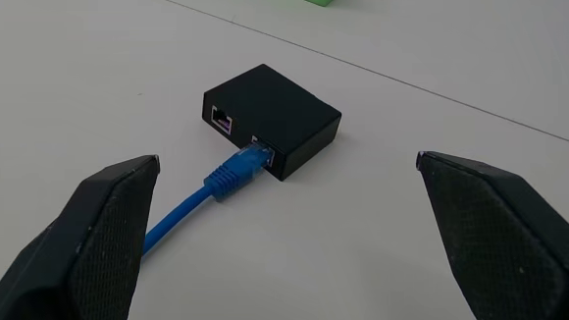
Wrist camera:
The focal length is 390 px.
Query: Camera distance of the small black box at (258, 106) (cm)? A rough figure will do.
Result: It's about 19cm away.
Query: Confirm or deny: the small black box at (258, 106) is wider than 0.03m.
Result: Yes
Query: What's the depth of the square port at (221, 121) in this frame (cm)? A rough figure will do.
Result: The square port at (221, 121) sits about 19cm away.
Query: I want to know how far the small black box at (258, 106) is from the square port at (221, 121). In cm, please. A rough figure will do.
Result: The distance is about 2cm.
